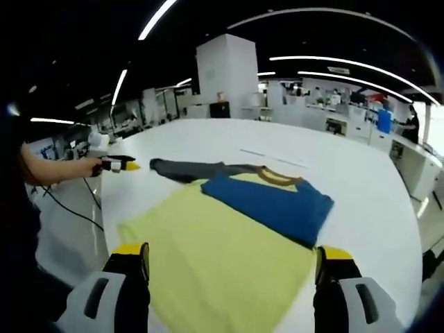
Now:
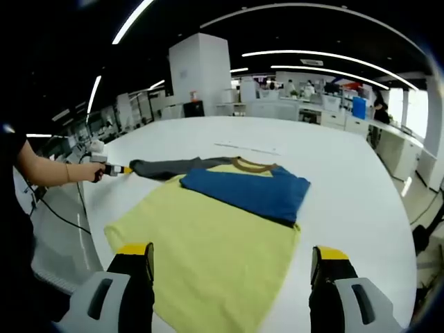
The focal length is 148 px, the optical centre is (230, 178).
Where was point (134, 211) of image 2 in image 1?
[150, 211]
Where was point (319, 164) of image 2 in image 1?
[344, 181]
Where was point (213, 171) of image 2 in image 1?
[236, 179]
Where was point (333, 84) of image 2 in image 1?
[358, 94]
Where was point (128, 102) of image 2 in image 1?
[154, 97]
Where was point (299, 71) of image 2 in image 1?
[326, 78]
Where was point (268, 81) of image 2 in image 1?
[295, 87]
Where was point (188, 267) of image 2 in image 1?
[199, 278]
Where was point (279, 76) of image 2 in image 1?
[305, 82]
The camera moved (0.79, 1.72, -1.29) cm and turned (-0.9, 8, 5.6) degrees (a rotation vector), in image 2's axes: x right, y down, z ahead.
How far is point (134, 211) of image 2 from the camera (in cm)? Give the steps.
Match in image 1: (150, 211)
Lens distortion: too large to triangulate
Estimated depth ~ 30.2 cm
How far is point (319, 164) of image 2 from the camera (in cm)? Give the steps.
Match in image 1: (344, 181)
Lens distortion: too large to triangulate
Estimated depth ~ 40.4 cm
